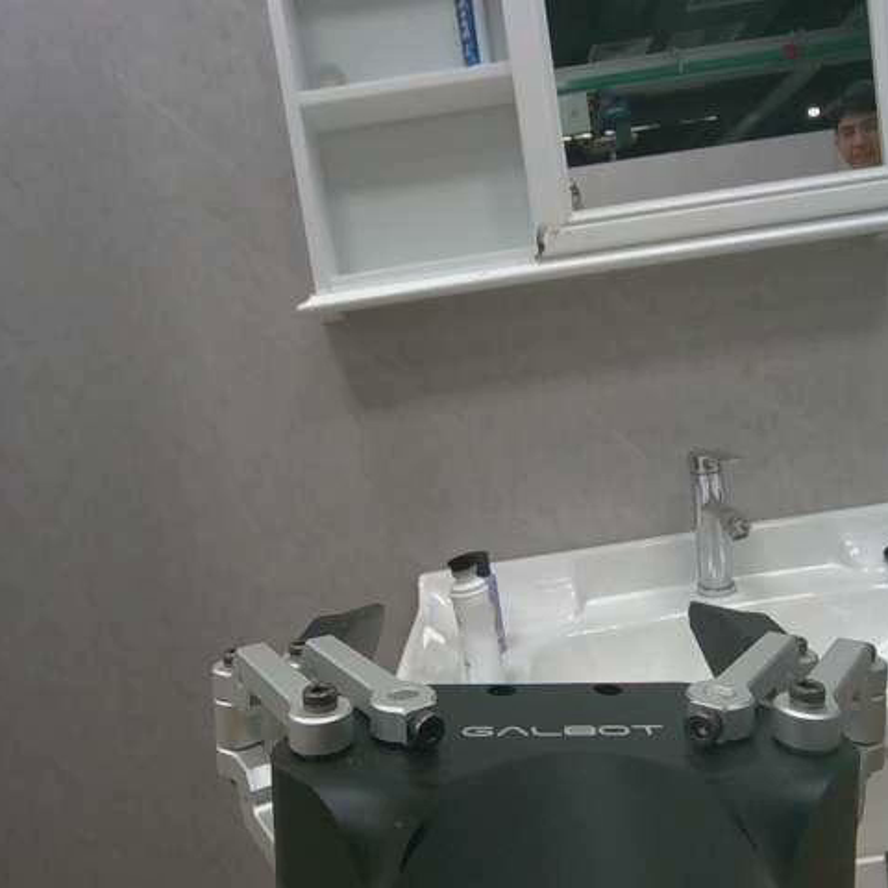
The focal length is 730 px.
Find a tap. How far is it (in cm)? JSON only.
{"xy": [722, 522], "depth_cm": 86.3}
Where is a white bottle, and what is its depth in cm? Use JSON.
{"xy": [470, 591], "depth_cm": 73.2}
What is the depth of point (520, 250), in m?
0.897
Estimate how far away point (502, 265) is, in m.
0.879
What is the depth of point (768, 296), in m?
0.996
